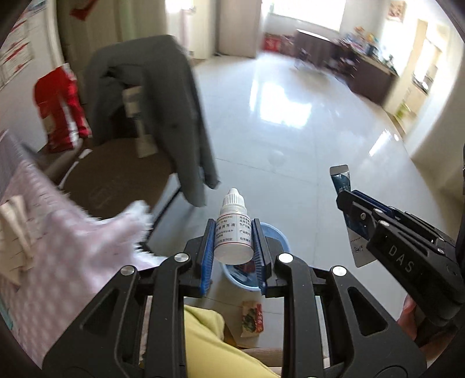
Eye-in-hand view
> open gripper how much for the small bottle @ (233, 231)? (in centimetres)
about 2.2 cm
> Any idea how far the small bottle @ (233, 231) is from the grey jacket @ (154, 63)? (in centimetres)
about 47.9 cm
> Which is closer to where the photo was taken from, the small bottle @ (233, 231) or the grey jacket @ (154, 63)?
the small bottle
